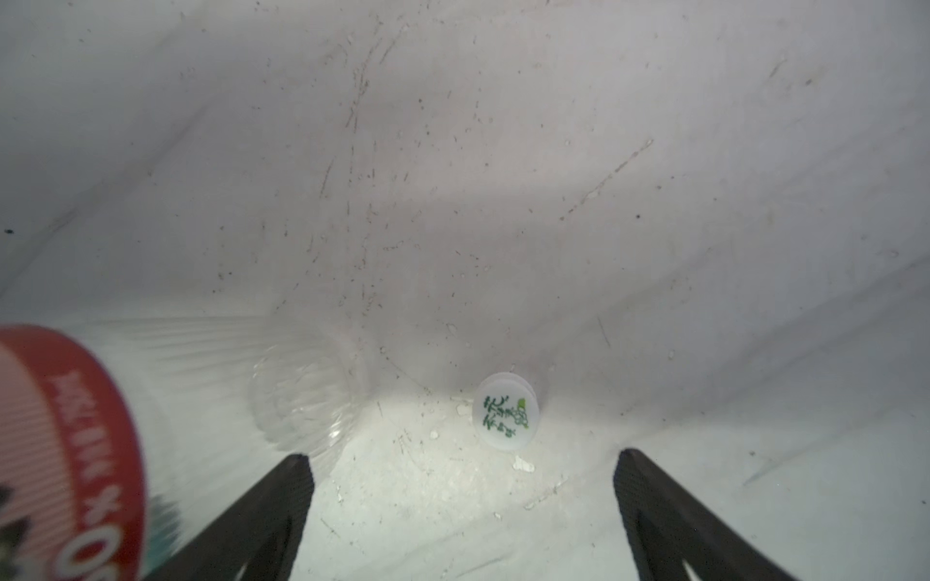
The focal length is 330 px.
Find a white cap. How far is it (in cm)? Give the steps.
Position in the image: (505, 408)
Opposite edges: (472, 411), (538, 411)
Apparent size = 538 - 472 = 66 px
Real size ≈ 2.9 cm
Distance from the camera = focal length · real size / apparent size = 330 · 2.9 / 66 = 14.5 cm
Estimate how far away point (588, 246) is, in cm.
15.4
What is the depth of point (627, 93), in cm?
15.6
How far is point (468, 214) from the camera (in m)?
0.162
